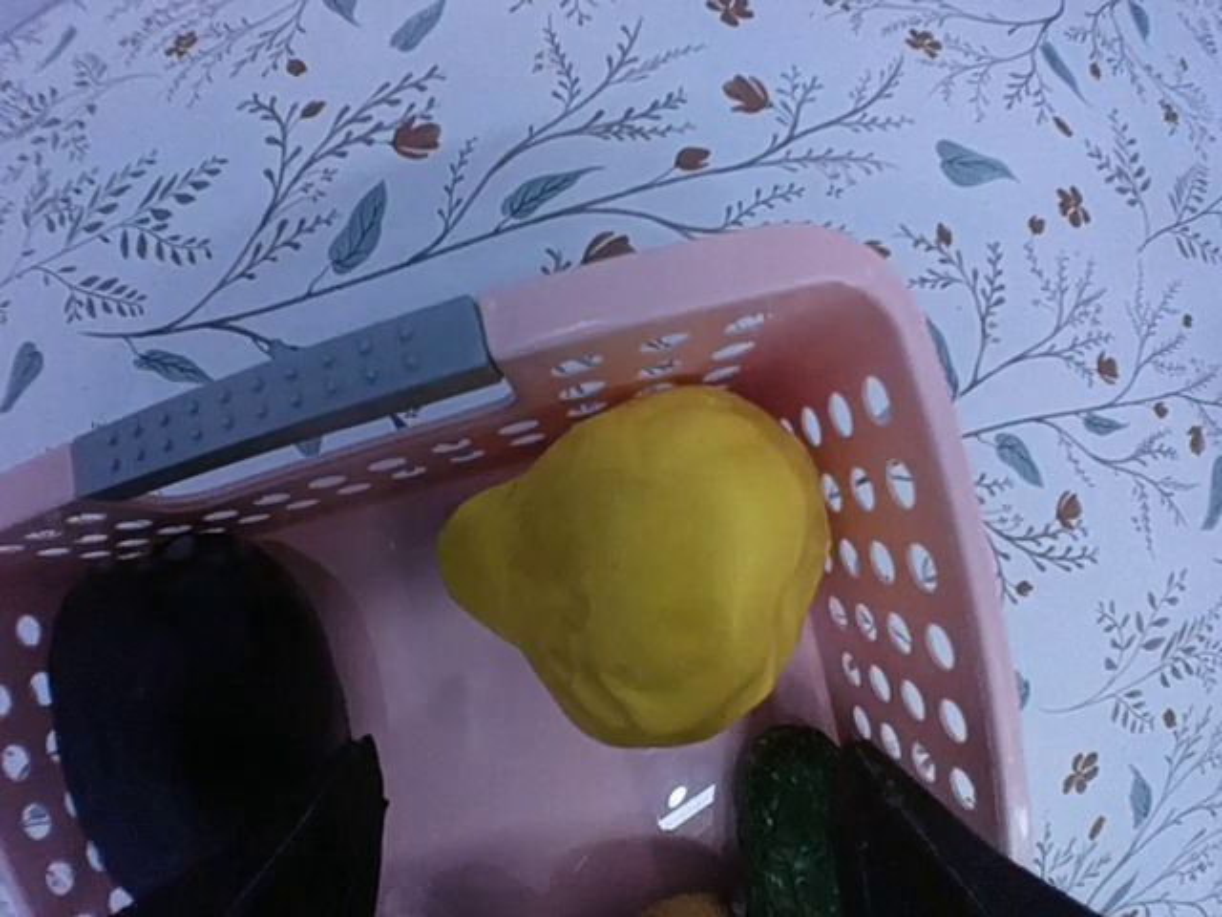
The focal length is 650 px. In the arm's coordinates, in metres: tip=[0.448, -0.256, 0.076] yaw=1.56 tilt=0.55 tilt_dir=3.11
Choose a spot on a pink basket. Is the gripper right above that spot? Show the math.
Pink basket: at (520, 816)
Spot straight below the gripper: (606, 746)
Gap right in the image ~ -0.024 m
Gap up in the image ~ -0.042 m
Image right, in the arm's axes = (cos(yaw), sin(yaw)) = (cos(1.56), sin(1.56)) = (0.011, 1.000)
Image up, in the arm's axes = (-sin(yaw), cos(yaw)) = (-1.000, 0.011)
Move = gap right * image right + gap up * image up = -0.024 * (0.011, 1.000) + (-0.042) * (-1.000, 0.011) = (0.042, -0.024) m
Goal = tip + move = (0.448, -0.256) + (0.042, -0.024) = (0.490, -0.280) m
Length of the move = sqrt(0.042**2 + (-0.024)**2) = 0.048 m
Lined up (within 0.02 m)? 0.048 >= 0.02, so no
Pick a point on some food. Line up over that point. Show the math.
Food: at (652, 558)
Spot straight below the gripper: (606, 746)
Gap right in the image ~ 0.007 m
Gap up in the image ~ 0.035 m
Image right, in the arm's axes = (cos(yaw), sin(yaw)) = (cos(1.56), sin(1.56)) = (0.011, 1.000)
Image up, in the arm's axes = (-sin(yaw), cos(yaw)) = (-1.000, 0.011)
Move = gap right * image right + gap up * image up = 0.007 * (0.011, 1.000) + 0.035 * (-1.000, 0.011) = (-0.035, 0.007) m
Goal = tip + move = (0.448, -0.256) + (-0.035, 0.007) = (0.413, -0.249) m
Length of the move = sqrt((-0.035)**2 + 0.007**2) = 0.036 m
Lined up before the move (within 0.02 m)? 0.036 >= 0.02, so no
